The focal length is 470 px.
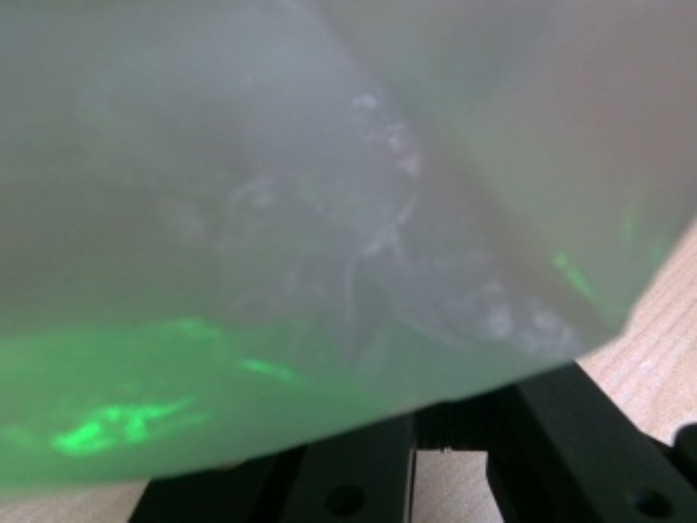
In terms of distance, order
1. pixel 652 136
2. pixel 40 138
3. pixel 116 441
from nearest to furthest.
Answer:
1. pixel 116 441
2. pixel 40 138
3. pixel 652 136

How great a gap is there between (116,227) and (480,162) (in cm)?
10.1

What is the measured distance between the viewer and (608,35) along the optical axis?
0.171m

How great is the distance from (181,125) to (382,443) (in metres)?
0.116

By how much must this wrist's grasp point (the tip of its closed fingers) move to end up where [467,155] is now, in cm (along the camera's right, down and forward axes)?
(1.6, -4.0, 3.0)

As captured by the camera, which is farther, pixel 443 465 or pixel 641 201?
pixel 641 201

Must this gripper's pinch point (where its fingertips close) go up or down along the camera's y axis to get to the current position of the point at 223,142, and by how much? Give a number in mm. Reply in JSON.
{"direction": "up", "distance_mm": 41}

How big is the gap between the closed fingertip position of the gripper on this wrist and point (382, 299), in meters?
0.023

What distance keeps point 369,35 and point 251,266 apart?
0.334 ft

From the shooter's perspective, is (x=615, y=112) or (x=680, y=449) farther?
(x=615, y=112)

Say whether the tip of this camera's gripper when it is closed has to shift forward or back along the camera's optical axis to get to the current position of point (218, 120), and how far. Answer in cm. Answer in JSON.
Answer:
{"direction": "forward", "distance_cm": 3.0}

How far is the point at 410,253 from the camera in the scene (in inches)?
4.12

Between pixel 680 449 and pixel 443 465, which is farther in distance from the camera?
pixel 443 465

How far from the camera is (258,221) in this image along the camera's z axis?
118mm

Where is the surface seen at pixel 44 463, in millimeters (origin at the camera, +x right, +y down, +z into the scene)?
(-48, 32, 80)

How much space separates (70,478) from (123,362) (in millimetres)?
20

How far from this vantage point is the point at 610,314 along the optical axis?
11.5cm

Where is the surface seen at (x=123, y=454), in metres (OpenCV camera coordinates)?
(-0.035, 0.030, 0.077)

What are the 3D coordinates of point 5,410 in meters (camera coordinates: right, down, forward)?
(-0.058, 0.025, 0.086)

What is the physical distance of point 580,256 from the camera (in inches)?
4.93

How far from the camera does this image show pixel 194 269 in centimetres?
10.7

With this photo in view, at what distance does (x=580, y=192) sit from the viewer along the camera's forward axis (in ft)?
0.454

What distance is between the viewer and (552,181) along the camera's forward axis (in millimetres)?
140

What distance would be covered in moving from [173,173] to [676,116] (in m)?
0.171

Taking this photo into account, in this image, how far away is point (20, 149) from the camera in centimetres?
13.2

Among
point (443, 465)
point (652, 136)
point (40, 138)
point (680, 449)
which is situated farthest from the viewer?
point (652, 136)

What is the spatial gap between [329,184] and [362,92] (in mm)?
45
